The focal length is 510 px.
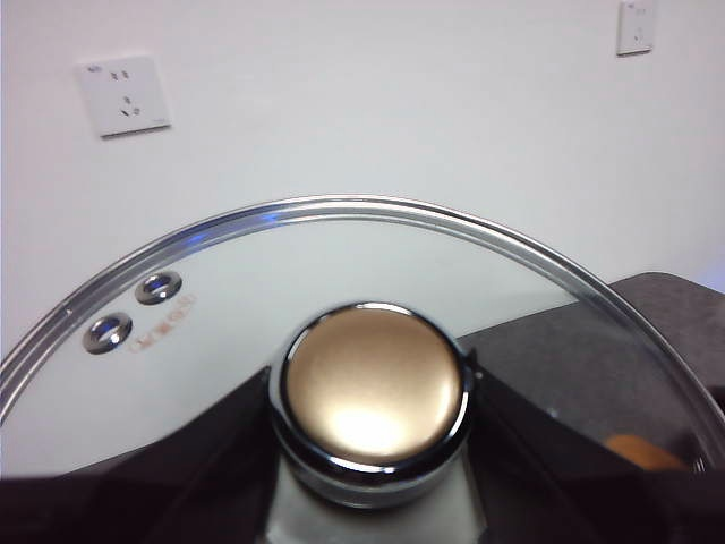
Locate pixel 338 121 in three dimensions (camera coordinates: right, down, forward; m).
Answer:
(-0.047, -0.217, 0.740)

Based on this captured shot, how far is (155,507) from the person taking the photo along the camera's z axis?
0.067 metres

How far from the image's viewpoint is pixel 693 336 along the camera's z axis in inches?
35.41

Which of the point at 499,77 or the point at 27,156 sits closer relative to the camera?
the point at 27,156

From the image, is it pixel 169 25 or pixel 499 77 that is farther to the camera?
pixel 499 77

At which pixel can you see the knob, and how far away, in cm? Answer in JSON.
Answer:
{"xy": [374, 391], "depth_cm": 10.0}

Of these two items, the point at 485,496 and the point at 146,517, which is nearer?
the point at 146,517

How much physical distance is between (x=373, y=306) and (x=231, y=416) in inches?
1.45

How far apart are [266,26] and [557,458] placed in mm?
677

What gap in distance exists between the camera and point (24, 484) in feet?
0.189

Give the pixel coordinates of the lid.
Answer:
(341,273)

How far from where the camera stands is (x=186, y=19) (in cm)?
61.0

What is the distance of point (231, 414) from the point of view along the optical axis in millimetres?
100

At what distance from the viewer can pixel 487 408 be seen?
0.103 m

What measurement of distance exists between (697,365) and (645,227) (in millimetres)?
344

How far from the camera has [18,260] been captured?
2.142 ft

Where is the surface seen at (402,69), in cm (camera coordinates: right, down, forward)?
(4.5, -29.3, 74.4)

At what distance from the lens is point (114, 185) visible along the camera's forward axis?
66.0cm

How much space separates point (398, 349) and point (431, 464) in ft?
0.080
